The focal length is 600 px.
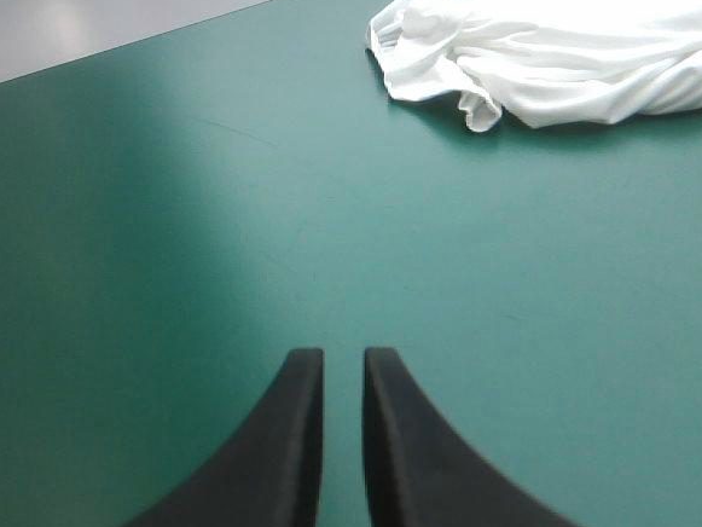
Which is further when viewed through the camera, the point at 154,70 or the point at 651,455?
the point at 154,70

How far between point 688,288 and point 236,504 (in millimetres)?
319

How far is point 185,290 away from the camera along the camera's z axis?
0.37 metres

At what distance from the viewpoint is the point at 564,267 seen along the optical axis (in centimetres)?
34.5

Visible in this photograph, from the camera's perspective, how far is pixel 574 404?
286 millimetres

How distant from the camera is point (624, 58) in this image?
0.44 m

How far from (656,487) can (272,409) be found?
22.5 centimetres

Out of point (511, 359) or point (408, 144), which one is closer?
point (511, 359)

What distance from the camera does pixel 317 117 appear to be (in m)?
0.50

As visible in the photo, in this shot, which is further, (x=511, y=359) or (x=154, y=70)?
(x=154, y=70)

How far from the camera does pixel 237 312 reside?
35.5cm

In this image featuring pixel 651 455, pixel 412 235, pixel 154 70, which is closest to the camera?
pixel 651 455

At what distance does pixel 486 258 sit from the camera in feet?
1.18

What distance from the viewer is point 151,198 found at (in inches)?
17.63

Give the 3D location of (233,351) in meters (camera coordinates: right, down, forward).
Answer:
(-0.065, 0.049, 0.336)

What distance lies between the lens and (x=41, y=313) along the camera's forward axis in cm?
37.6

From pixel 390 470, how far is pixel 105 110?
55.9 centimetres

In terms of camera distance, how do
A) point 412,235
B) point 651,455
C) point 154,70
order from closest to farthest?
point 651,455
point 412,235
point 154,70

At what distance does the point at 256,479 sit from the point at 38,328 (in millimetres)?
345

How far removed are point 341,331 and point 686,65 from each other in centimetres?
30.8

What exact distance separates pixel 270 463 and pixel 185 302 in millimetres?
303

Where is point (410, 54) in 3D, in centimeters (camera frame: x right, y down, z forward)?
(5.3, -18.6, 52.5)

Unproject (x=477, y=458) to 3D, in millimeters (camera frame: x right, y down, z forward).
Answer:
(17, 26, 81)
